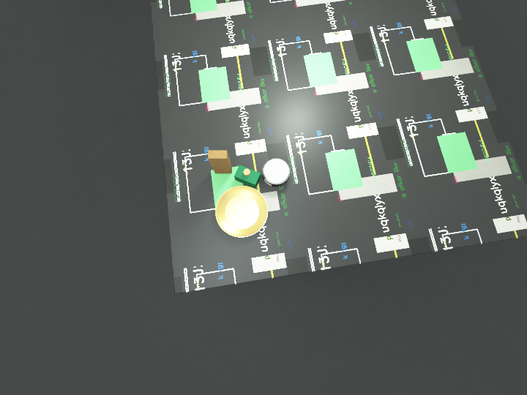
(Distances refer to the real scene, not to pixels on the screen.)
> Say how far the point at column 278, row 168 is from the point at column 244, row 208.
159 mm
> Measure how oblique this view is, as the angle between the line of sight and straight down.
14 deg
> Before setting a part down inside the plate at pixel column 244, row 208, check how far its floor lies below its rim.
13 mm
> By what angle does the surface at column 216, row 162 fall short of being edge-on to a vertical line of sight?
1 deg
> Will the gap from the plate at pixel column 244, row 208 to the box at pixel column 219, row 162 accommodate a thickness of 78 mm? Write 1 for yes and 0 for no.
0
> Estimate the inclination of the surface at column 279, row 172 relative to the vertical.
90 deg
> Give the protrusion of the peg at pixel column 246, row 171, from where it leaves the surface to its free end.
10 mm
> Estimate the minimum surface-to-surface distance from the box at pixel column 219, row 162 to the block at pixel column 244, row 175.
19 mm
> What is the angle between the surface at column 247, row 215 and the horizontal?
0 deg
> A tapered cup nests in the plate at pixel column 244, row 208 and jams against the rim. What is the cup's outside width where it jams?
154 mm
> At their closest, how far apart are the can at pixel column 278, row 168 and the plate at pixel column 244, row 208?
38 mm
